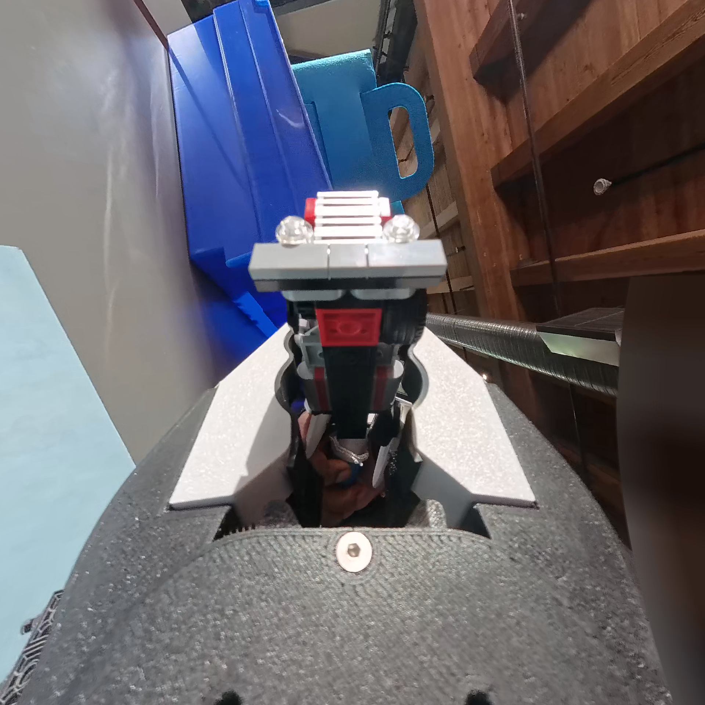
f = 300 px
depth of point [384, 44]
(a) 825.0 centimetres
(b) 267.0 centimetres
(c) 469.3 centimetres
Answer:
(c) 469.3 centimetres
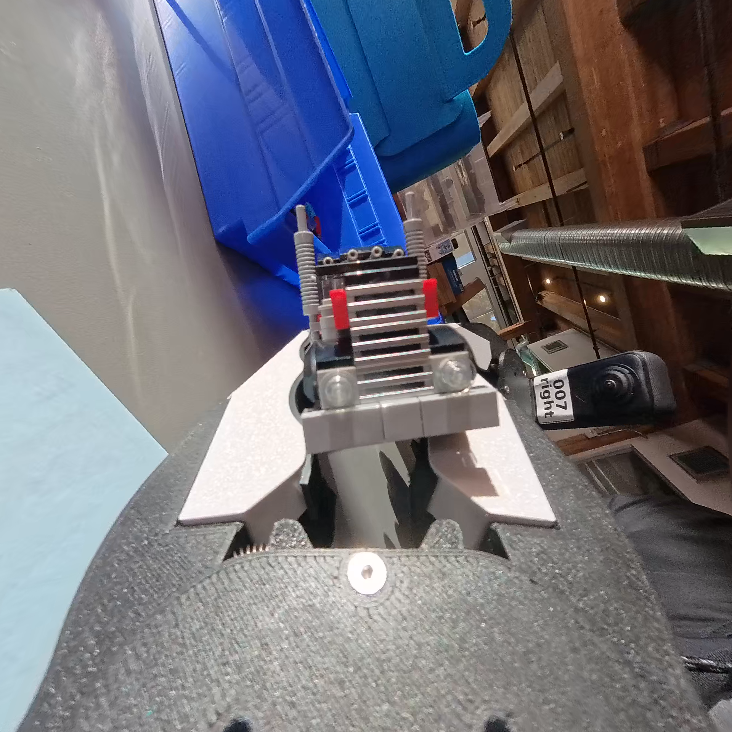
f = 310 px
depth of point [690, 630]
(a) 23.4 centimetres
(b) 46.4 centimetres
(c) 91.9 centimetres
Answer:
(a) 23.4 centimetres
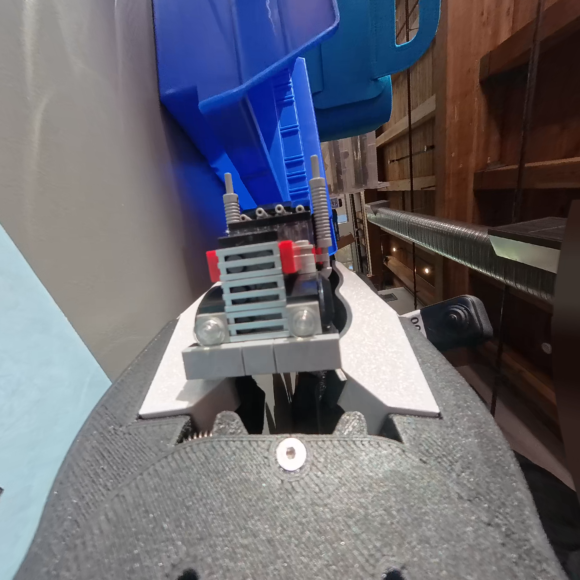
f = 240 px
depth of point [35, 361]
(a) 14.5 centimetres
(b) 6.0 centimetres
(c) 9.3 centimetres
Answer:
(b) 6.0 centimetres
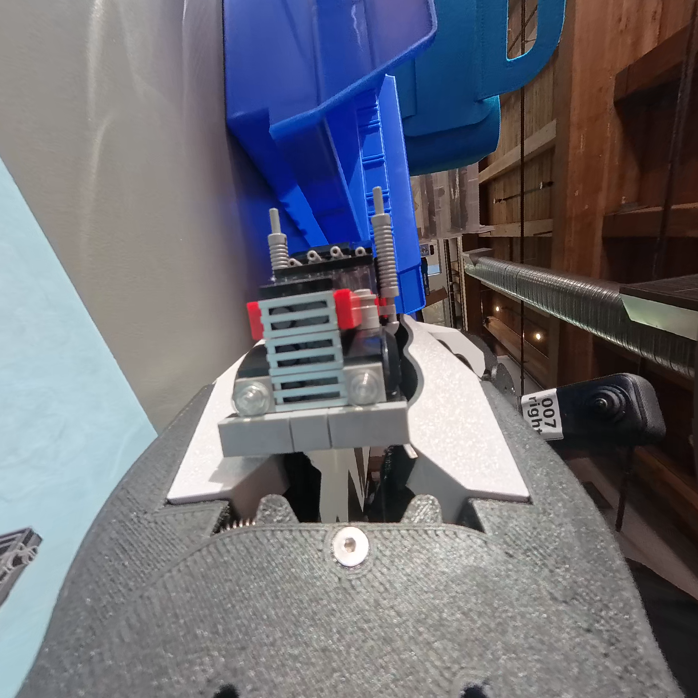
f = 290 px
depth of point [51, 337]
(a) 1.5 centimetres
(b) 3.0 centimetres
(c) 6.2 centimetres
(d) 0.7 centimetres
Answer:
(c) 6.2 centimetres
